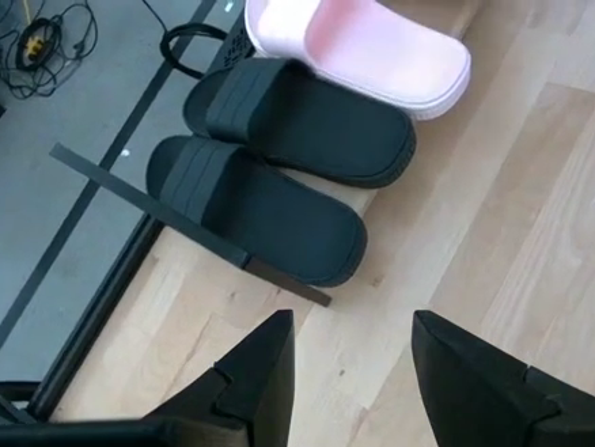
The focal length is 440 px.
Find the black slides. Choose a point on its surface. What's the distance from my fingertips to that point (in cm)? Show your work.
Where the fingertips would meet: pixel (354, 325), depth ~ 11.0 cm
Black slides: pixel (281, 162), depth ~ 40.4 cm
Ahead = object depth - fingertip depth = 40.4 - 11.0 = 29.4 cm
Right of the fingertips ~ -3.9 cm
Down from the fingertips ~ -9.8 cm
Total distance = sqrt(ahead**2 + right**2 + down**2) = sqrt(29.4**2 + (-3.9)**2 + (-9.8)**2) = 31.2 cm
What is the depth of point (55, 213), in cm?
172.5
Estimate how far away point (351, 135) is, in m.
0.385
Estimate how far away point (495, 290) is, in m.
0.376
